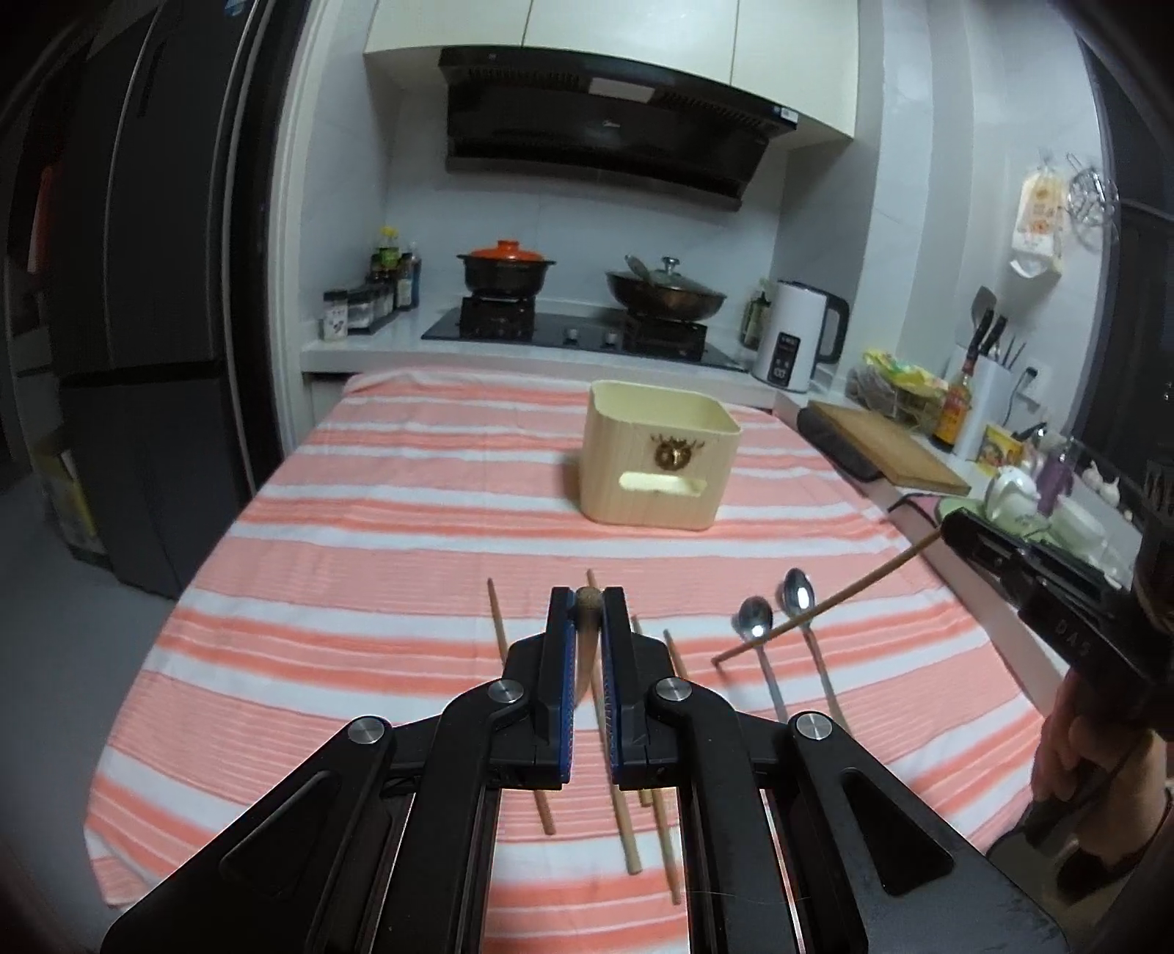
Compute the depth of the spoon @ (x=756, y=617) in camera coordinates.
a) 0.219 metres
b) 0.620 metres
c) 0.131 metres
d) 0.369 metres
d)
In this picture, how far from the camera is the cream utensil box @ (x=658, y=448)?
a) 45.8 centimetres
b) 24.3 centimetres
a)
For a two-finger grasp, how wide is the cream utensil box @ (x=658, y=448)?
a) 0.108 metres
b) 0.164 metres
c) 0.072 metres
b)
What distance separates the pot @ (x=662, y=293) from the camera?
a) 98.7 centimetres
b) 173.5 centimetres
a)
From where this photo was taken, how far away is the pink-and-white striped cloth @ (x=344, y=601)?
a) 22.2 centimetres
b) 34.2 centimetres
b)
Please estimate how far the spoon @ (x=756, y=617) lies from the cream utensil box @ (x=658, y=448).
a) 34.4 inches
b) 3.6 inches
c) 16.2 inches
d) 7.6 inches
d)
